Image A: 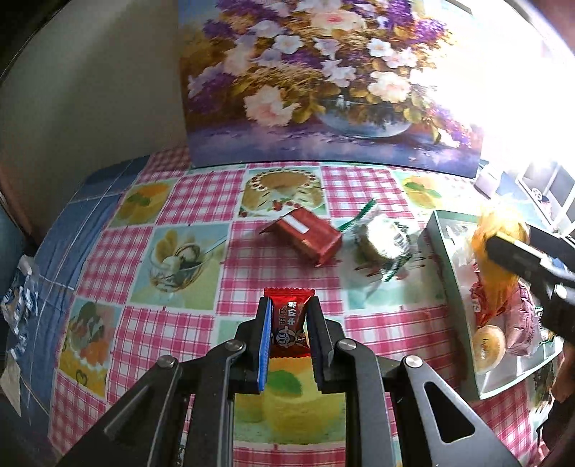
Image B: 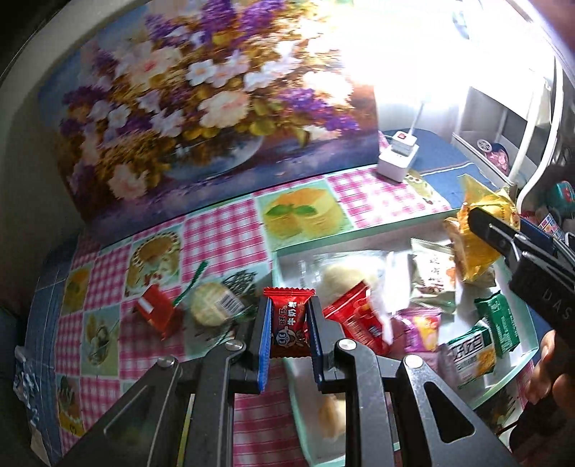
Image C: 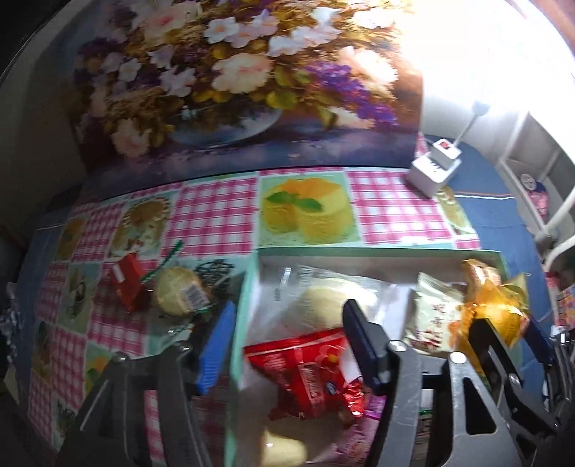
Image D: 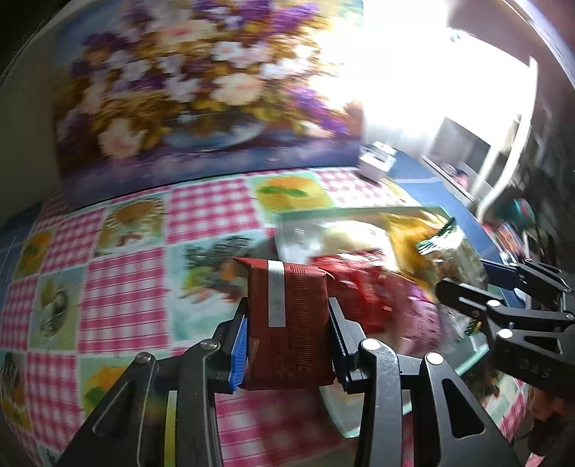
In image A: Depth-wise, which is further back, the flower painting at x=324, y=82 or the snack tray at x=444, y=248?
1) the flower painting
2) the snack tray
1
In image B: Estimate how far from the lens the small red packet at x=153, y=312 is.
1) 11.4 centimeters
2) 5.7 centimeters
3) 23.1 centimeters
3
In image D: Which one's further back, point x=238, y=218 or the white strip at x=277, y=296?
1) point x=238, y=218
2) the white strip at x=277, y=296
1
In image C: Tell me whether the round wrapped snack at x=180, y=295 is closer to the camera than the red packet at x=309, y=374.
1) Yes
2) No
2
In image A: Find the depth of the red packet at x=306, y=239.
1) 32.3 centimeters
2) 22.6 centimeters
2
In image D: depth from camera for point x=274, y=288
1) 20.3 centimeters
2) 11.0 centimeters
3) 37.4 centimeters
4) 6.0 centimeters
2
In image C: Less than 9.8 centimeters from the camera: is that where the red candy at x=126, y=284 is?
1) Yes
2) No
2
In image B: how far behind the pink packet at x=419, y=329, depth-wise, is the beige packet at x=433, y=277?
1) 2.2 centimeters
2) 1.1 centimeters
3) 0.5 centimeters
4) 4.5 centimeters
4
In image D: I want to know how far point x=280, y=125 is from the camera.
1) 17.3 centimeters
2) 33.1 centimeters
2
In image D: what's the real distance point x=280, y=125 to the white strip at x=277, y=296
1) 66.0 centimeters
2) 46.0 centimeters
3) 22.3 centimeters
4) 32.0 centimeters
4
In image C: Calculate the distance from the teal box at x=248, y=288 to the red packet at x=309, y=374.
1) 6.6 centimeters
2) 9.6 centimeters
2
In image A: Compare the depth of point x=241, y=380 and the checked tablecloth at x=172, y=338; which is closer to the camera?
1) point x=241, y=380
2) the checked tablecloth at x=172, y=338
1
